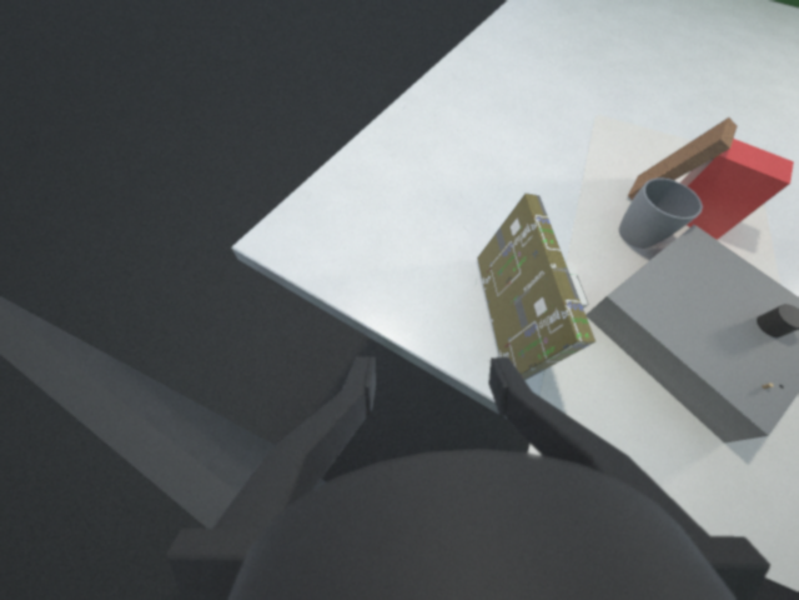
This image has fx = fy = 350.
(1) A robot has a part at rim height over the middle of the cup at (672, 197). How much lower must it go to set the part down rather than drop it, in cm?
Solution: 6.6 centimeters
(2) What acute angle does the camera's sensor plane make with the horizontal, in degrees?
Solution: 30°
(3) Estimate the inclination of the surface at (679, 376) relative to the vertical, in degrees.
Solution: 0°
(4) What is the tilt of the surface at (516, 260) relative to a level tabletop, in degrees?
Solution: 78°
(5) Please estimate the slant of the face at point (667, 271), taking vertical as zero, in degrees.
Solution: 90°
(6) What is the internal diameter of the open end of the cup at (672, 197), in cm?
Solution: 6.7 centimeters
